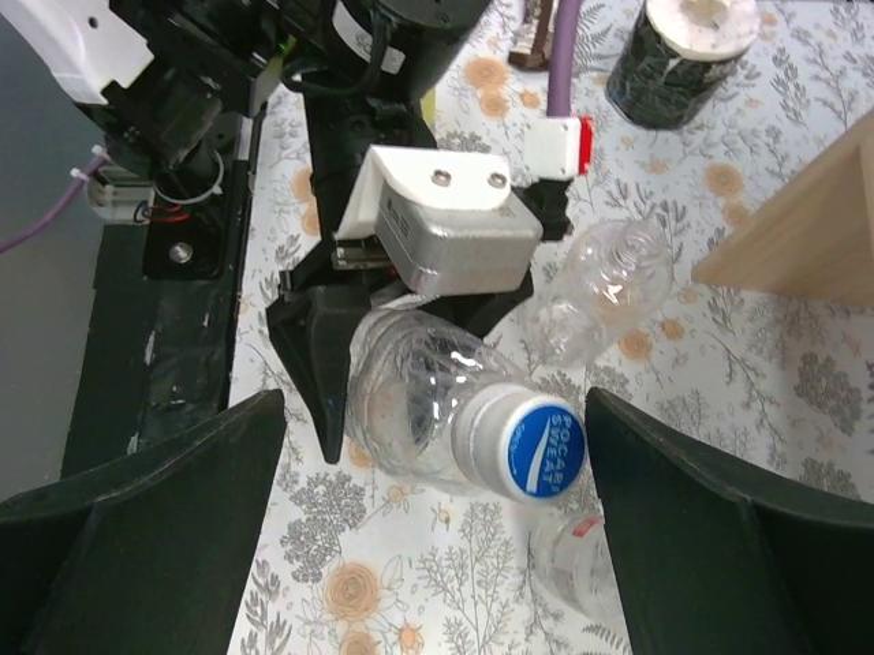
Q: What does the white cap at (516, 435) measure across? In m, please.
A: Approx. 0.037 m.
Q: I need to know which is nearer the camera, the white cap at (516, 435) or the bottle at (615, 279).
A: The white cap.
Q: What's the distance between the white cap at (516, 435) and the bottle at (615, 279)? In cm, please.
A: Approx. 21.8 cm.
